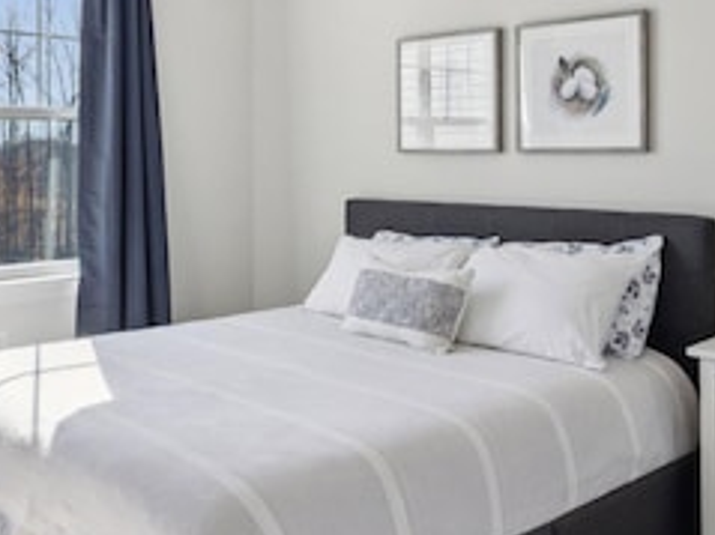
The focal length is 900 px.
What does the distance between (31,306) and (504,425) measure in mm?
2374

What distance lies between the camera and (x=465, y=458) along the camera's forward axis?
7.60ft

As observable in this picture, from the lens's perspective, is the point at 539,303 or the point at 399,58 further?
the point at 399,58

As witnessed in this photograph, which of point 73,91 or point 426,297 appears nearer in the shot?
point 426,297

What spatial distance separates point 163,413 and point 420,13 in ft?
8.03

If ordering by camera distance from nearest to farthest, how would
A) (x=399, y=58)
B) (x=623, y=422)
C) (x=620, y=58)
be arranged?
(x=623, y=422), (x=620, y=58), (x=399, y=58)

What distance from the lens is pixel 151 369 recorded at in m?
2.71

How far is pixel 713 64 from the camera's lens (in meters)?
3.27

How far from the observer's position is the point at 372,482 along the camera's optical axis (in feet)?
6.84

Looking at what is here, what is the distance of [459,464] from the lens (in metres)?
2.29

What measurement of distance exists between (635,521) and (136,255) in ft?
7.63

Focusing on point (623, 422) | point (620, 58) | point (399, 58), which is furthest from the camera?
point (399, 58)

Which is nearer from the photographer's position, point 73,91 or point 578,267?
point 578,267

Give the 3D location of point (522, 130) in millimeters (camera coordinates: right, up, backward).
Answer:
(647, 578, -3767)

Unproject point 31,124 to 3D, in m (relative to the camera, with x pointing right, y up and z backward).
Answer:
(-1.53, 0.67, -3.97)

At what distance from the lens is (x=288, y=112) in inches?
183

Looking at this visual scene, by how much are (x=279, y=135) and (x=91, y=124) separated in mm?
1086

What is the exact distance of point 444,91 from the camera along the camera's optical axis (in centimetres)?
397

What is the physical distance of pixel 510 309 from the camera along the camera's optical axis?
3.19m

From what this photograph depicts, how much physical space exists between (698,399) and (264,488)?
1.79 metres

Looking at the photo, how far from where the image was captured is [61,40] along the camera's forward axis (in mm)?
4019

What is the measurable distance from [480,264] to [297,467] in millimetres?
1553

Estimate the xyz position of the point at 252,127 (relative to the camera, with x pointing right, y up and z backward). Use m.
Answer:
(-0.58, 0.77, -4.77)
